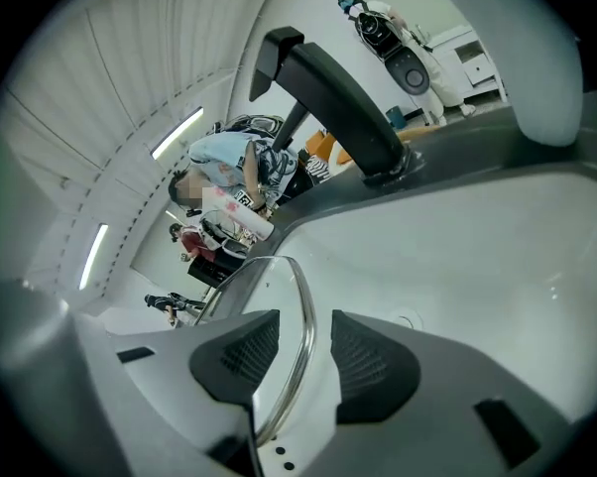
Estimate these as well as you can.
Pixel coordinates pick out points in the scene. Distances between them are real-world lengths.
<question>Checking: how far is the spot at pixel column 304, row 234 from the spot at pixel column 171, row 277? Round it.</question>
<answer>Approx. 4.31 m.</answer>
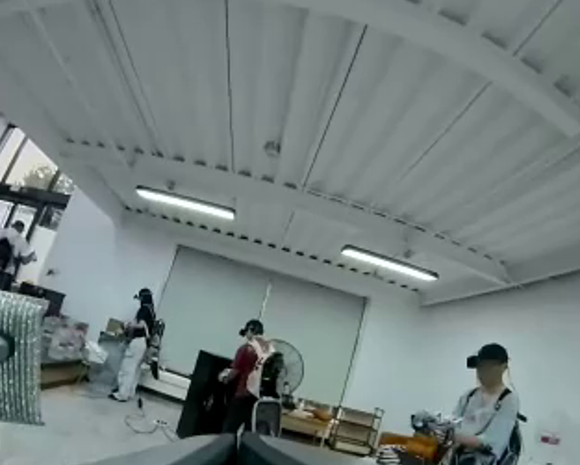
<question>Checking: how far is the spot at pixel column 25, row 145 from the spot at pixel column 449, row 351? Round it.</question>
<answer>Approx. 9.32 m.</answer>
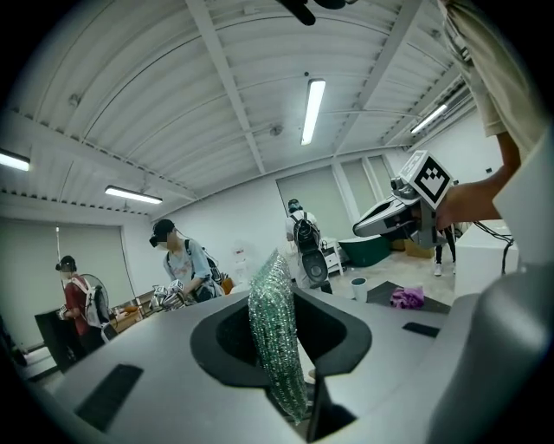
<question>Checking: how far is the spot at pixel column 363, row 135 from the spot at pixel column 259, row 172? Round it.</question>
<answer>Approx. 2.76 m.</answer>
